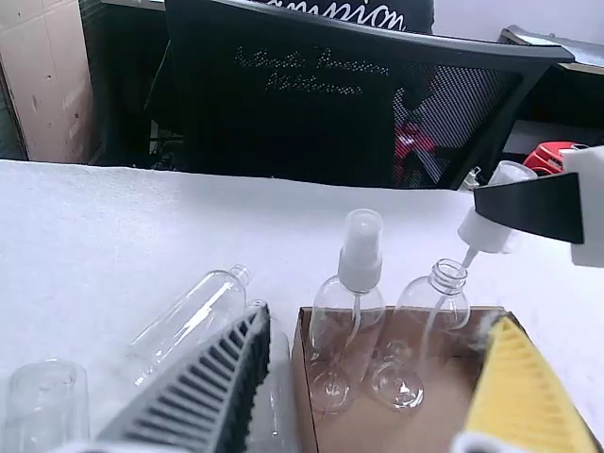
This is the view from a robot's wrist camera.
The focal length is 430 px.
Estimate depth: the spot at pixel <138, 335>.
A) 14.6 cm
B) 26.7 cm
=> B)
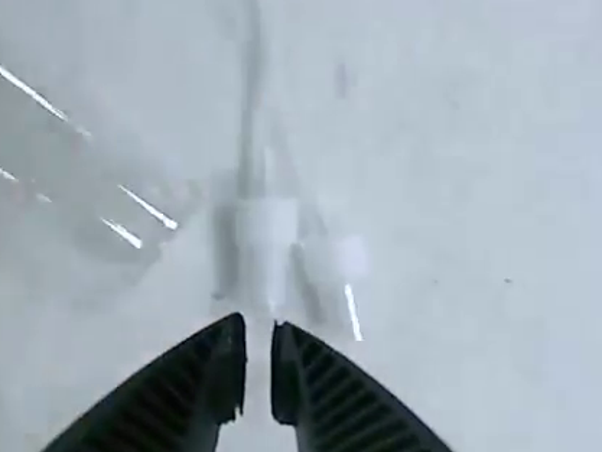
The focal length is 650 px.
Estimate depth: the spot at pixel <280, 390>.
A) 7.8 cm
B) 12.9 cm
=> B)
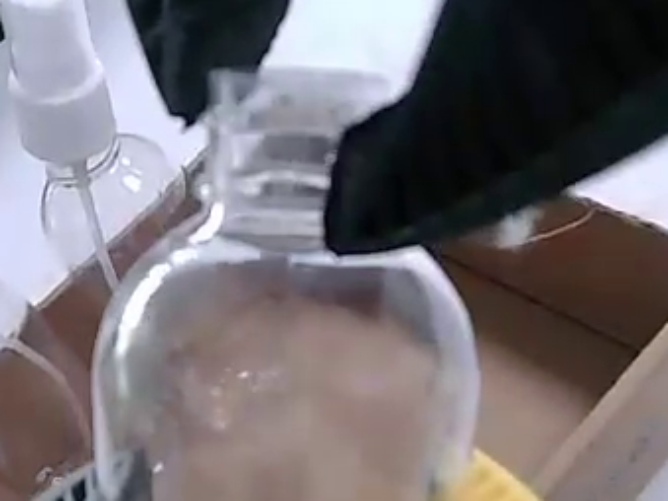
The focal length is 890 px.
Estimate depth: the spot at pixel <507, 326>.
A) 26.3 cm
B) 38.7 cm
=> A)
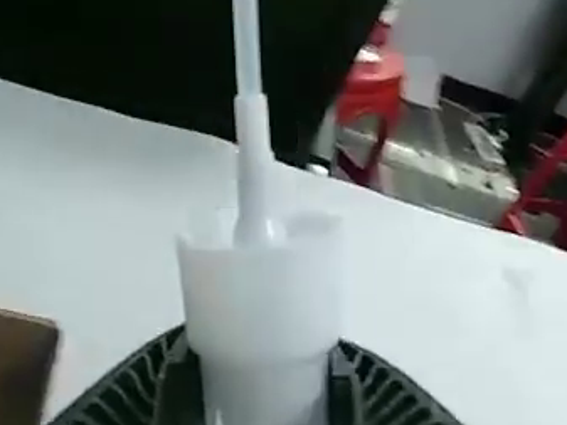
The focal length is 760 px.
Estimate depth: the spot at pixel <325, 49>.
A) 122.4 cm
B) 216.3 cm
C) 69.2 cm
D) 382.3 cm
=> C)
